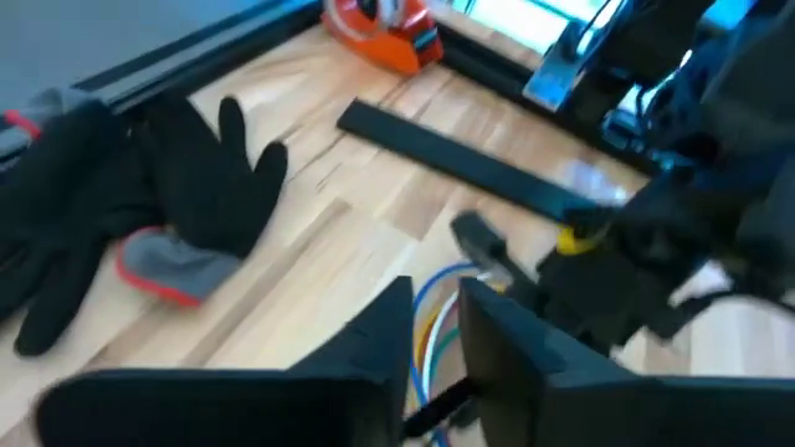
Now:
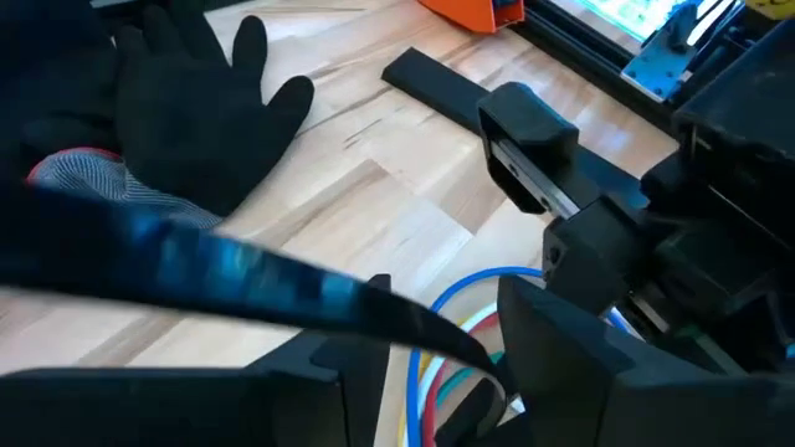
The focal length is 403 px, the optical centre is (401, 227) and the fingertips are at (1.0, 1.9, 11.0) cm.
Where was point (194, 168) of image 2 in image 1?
[221, 231]
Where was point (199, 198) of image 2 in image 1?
[227, 250]
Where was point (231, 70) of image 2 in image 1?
[222, 145]
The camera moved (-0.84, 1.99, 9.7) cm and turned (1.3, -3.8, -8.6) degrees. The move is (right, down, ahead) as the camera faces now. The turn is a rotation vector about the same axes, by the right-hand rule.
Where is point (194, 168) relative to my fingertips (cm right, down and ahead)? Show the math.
In image 1: (221, 231)
Lens distortion: small
Without the rotation = (221, 231) rotated by (-1.3, 3.8, 8.6) degrees = (253, 216)
Shift in x = 253 - 194 = 59 px
Pixels from centre = 253 - 401 = -148 px
Depth = (focal length * move right - pixels from centre * move ahead) / shift = (403 * (-0.84) - (-148) * 9.7) / 59 = (-338.52 - (-1435.6)) / 59 = 1097.08 / 59 = 18.6 cm
Right of the camera = (x - centre x) * depth / focal length = (194 - 401) * 18.6 / 403 = -9.6 cm
Down from the camera = (y - centre y) * depth / focal length = (168 - 227) * 18.6 / 403 = -2.7 cm
Offset = (right, down, depth) - fingertips = (-9.6, -2.7, 18.6) - (1.0, 1.9, 11.0) = (-10.6, -4.6, 7.6) cm
Would closing now pinch that exact spot? no
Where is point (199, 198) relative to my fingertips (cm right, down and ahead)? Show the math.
In image 1: (227, 250)
Lens distortion: small
Without the rotation = (227, 250) rotated by (-1.3, 3.8, 8.6) degrees = (256, 235)
Shift in x = 256 - 199 = 57 px
Pixels from centre = 256 - 401 = -145 px
Depth = (focal length * move right - pixels from centre * move ahead) / shift = (403 * (-0.84) - (-145) * 9.7) / 57 = (-338.52 - (-1406.5)) / 57 = 1067.98 / 57 = 18.7 cm
Right of the camera = (x - centre x) * depth / focal length = (199 - 401) * 18.7 / 403 = -9.4 cm
Down from the camera = (y - centre y) * depth / focal length = (198 - 227) * 18.7 / 403 = -1.3 cm
Offset = (right, down, depth) - fingertips = (-9.4, -1.3, 18.7) - (1.0, 1.9, 11.0) = (-10.4, -3.2, 7.7) cm
Would closing now pinch that exact spot? no
